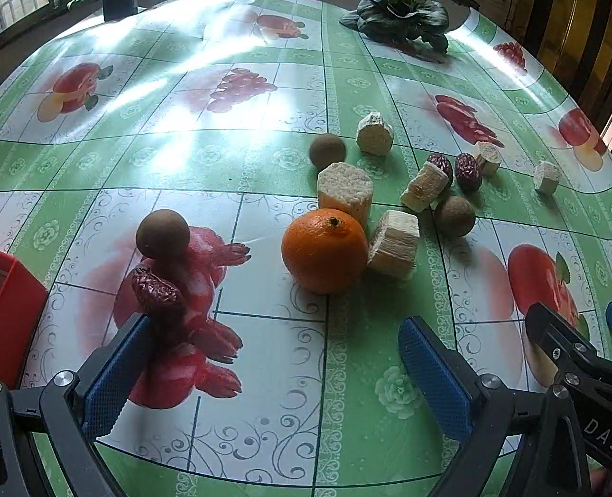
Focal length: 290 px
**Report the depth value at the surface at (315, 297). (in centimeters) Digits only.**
12.6

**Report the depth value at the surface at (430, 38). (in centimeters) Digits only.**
36.0

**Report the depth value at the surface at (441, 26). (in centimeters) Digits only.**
32.2

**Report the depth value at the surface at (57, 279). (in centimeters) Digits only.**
11.4

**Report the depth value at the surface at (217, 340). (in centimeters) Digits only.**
11.1

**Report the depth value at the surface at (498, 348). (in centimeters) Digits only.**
11.6

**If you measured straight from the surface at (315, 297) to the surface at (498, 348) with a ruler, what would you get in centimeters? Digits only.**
9.7

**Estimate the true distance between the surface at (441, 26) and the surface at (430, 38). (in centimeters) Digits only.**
3.8

